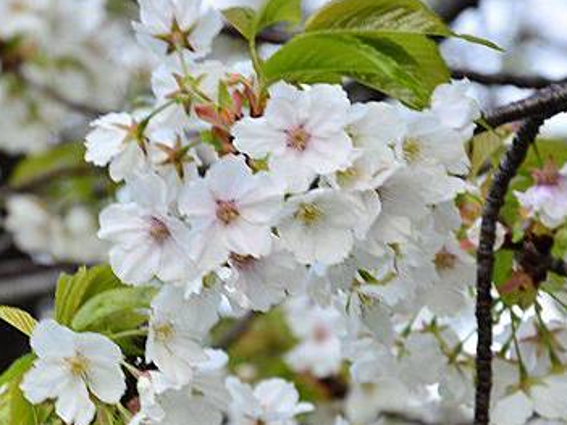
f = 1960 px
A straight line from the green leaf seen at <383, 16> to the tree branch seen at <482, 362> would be 13.5 cm long.
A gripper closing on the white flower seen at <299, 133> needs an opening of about 3.8 cm.
